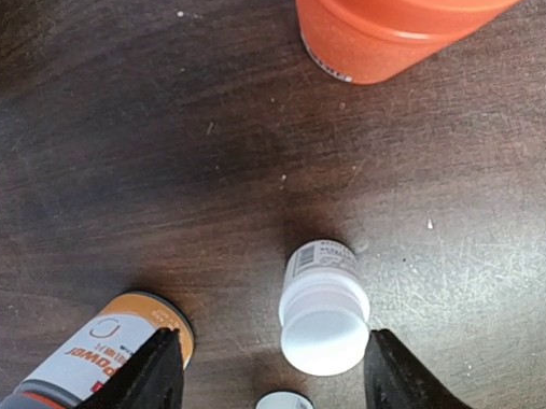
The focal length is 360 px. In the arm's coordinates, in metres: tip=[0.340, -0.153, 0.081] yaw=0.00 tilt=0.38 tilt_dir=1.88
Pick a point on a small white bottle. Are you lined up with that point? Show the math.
Small white bottle: at (323, 301)
Spot straight below the gripper: (279, 325)
Gap right in the image ≈ 0.013 m
Gap up in the image ≈ 0.008 m
Image right, in the arm's axes = (cos(yaw), sin(yaw)) = (cos(0.00), sin(0.00)) = (1.000, 0.000)
Image up, in the arm's axes = (-sin(yaw), cos(yaw)) = (0.000, 1.000)
Move = gap right × image right + gap up × image up = 0.013 × (1.000, 0.000) + 0.008 × (0.000, 1.000) = (0.013, 0.008) m
New position = tip + move = (0.340, -0.153) + (0.013, 0.008) = (0.353, -0.145) m
Distance to move = √(0.013² + 0.008²) = 0.015 m
Lined up (within 0.02 m)? 0.015 < 0.02, so yes
